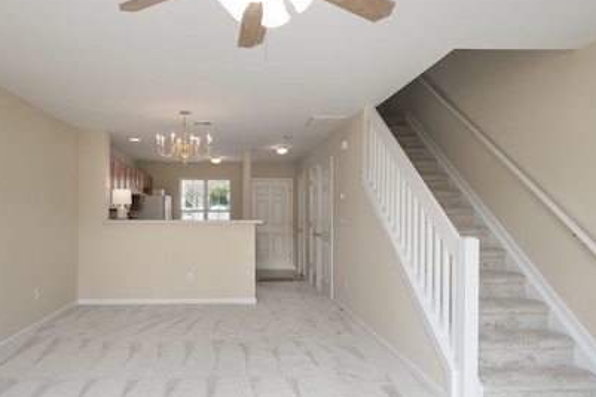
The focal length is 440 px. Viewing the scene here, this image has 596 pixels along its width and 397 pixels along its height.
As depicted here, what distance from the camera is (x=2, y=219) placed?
360 cm

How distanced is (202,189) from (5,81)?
5.95m

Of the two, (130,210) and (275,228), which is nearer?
(130,210)

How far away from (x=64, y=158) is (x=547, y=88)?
16.0 ft

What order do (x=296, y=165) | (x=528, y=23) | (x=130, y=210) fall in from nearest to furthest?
(x=528, y=23)
(x=130, y=210)
(x=296, y=165)

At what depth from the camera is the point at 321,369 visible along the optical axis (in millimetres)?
3334

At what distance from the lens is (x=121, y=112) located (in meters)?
4.57

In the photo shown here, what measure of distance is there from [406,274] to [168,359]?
205 centimetres

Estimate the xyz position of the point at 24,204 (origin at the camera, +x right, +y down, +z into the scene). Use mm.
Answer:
(-2679, 59, 4015)

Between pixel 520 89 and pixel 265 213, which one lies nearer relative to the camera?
pixel 520 89

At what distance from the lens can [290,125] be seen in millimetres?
5468

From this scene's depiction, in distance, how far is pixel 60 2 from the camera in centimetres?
226

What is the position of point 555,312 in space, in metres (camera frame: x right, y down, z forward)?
(1.84, 0.84, 3.30)

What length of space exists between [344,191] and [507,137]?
2.02m

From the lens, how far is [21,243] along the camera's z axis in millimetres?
3949

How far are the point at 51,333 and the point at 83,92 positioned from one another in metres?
2.38

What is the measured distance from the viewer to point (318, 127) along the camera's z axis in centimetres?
559

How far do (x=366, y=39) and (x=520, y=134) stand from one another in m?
1.65

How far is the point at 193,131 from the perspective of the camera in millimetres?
5723

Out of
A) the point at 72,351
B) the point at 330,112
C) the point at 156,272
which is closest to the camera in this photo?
the point at 72,351

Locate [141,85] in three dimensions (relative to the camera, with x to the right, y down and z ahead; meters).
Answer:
(-1.35, -0.96, 3.67)

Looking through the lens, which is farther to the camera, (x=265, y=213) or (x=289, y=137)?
(x=265, y=213)

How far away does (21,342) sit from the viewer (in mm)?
3733
